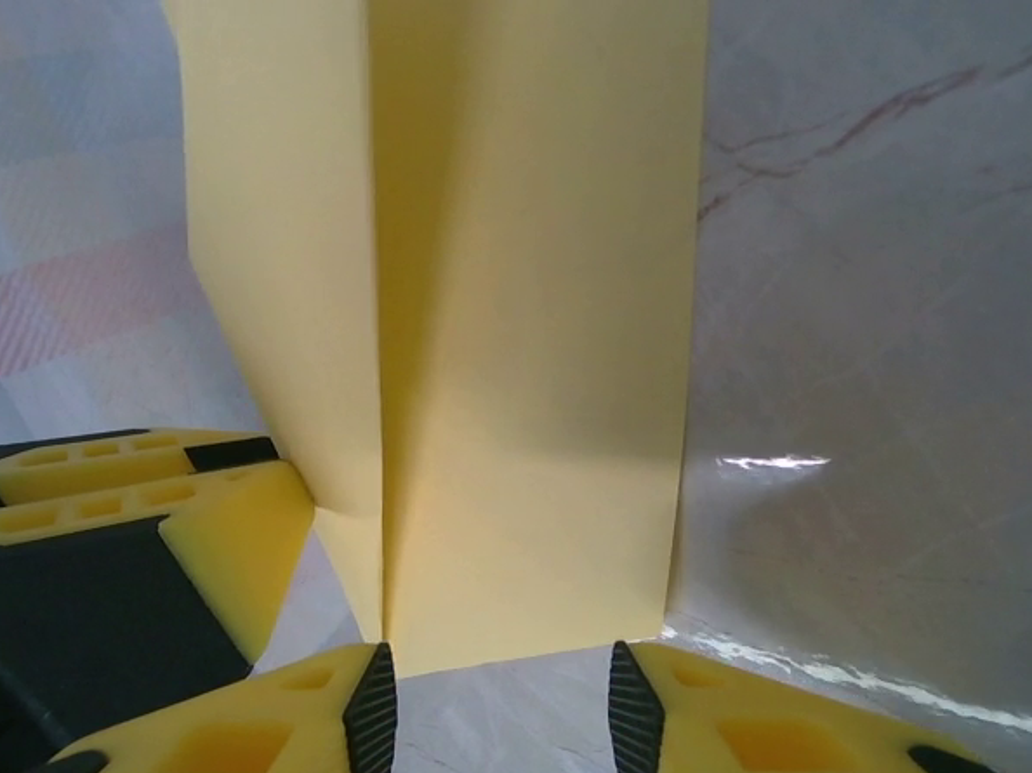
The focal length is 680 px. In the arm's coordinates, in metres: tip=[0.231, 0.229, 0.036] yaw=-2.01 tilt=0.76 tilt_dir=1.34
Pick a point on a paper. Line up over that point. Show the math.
Paper: at (523, 251)
Going straight down, the gripper lands at: (613, 570)
Gap right in the image ~ -0.019 m
Gap up in the image ~ 0.048 m
Image right, in the arm's axes = (cos(yaw), sin(yaw)) = (cos(-2.01), sin(-2.01)) = (-0.425, -0.905)
Image up, in the arm's axes = (-sin(yaw), cos(yaw)) = (0.905, -0.425)
Move = gap right * image right + gap up * image up = -0.019 * (-0.425, -0.905) + 0.048 * (0.905, -0.425) = (0.052, -0.003) m
Goal = tip + move = (0.231, 0.229) + (0.052, -0.003) = (0.283, 0.226) m
Distance to move = sqrt(0.052**2 + (-0.003)**2) = 0.052 m
Lined up already (within 0.02 m)? 0.052 >= 0.02, so no
